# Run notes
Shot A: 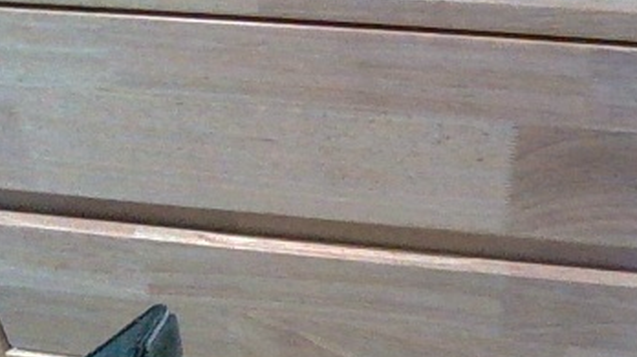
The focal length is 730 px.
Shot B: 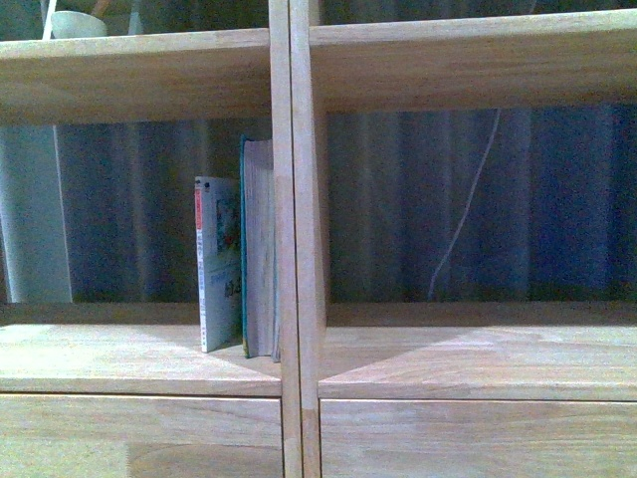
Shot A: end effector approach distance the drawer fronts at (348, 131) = 12.2 inches
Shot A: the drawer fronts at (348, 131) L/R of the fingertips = left
